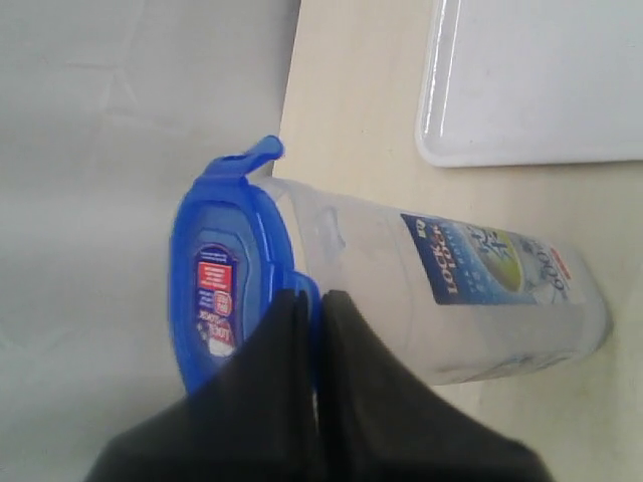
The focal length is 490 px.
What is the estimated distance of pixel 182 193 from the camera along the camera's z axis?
540 millimetres

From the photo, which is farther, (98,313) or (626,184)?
(98,313)

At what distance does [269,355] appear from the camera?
0.273 feet

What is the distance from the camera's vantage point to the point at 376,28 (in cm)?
43.4

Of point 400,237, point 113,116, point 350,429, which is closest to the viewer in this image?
point 350,429

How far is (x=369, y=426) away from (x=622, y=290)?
0.215 meters

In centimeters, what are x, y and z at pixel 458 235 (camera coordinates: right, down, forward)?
(5.2, 0.6, 18.6)

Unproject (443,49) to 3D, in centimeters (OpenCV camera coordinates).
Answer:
(8.9, -12.1, 35.6)

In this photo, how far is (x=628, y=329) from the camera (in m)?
0.226

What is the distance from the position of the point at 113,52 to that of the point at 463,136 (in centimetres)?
36.4

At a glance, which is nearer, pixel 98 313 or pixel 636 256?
pixel 636 256

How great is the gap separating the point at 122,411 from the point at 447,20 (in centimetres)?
48.7

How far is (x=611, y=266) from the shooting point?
0.775 ft

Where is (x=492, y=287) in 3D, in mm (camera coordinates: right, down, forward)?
(63, 25, 181)

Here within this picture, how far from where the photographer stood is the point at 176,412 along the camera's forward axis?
6.5 cm

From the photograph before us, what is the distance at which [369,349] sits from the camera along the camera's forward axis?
0.286ft

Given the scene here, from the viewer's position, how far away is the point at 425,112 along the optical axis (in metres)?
0.358

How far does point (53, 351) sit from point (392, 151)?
0.381m

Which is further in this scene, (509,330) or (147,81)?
(147,81)

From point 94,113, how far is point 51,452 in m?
0.338

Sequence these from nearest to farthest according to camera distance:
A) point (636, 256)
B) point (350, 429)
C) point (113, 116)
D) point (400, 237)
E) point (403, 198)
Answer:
point (350, 429)
point (400, 237)
point (636, 256)
point (403, 198)
point (113, 116)

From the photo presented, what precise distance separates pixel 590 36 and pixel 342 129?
236mm

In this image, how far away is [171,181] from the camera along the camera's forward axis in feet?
1.749
